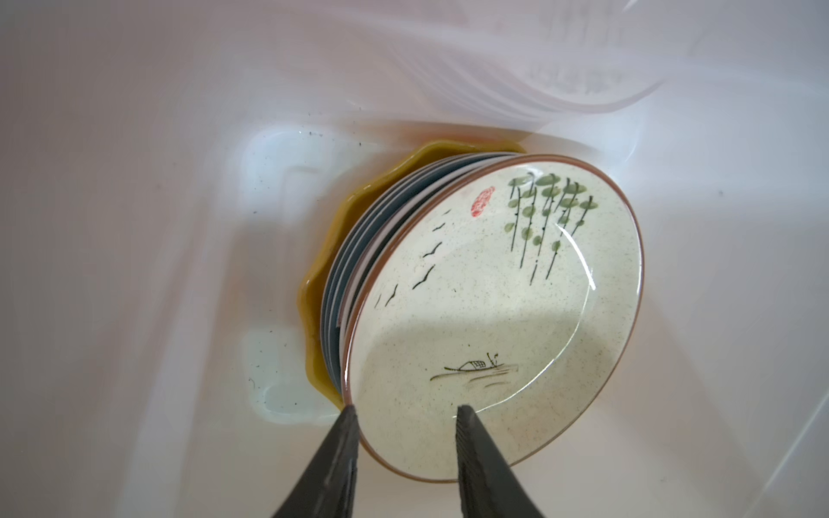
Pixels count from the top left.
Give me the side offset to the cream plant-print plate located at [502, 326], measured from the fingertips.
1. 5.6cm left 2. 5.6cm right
2.

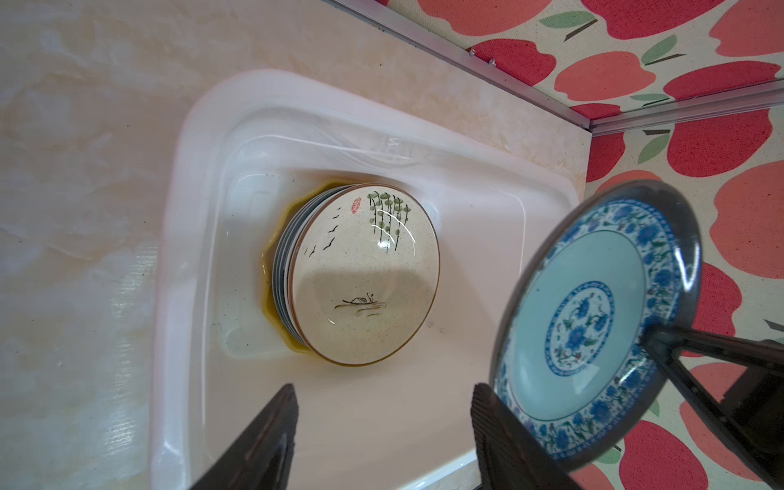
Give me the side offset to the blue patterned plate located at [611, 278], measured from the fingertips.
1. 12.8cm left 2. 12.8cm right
2.

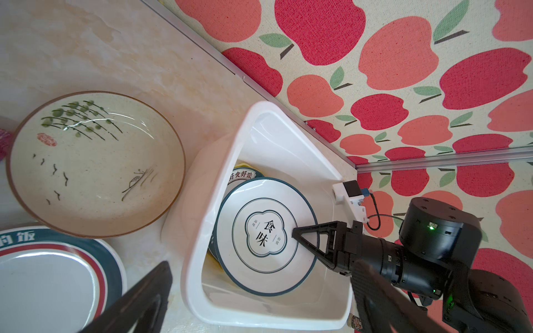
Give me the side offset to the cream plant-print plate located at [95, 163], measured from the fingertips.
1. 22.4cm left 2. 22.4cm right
1.

